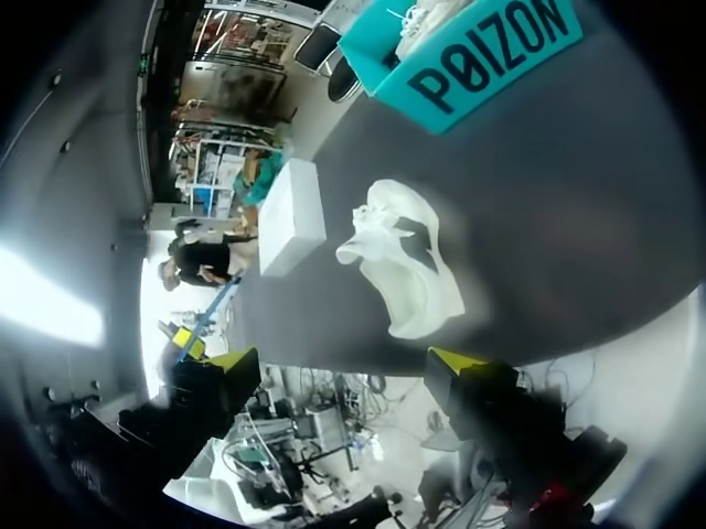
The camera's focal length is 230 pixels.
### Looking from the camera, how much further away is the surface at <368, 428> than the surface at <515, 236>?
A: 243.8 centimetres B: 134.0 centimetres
B: 134.0 centimetres

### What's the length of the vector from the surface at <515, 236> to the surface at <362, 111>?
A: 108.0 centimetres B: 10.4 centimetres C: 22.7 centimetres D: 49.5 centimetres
D: 49.5 centimetres

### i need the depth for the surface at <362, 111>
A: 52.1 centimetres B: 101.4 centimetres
A: 52.1 centimetres

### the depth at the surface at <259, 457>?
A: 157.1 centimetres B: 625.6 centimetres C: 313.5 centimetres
A: 157.1 centimetres

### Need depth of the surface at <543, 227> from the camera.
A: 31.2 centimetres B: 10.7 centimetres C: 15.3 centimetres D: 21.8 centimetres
D: 21.8 centimetres

